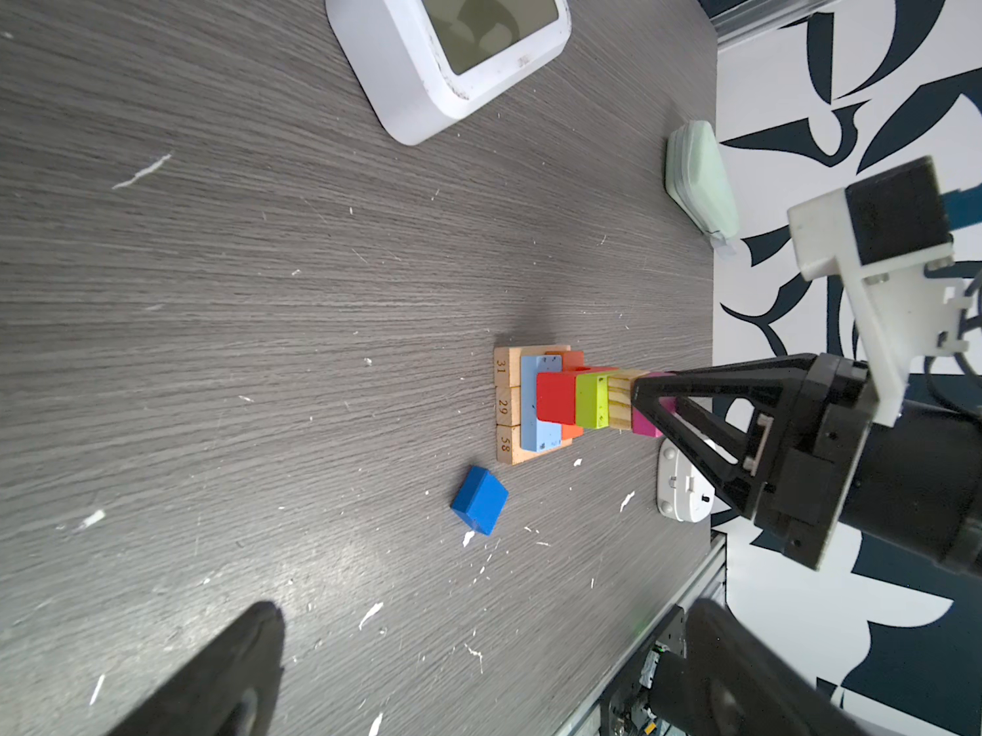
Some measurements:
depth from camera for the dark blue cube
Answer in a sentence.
The dark blue cube lies at roughly 27.3 cm from the camera.
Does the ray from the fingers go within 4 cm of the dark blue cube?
No
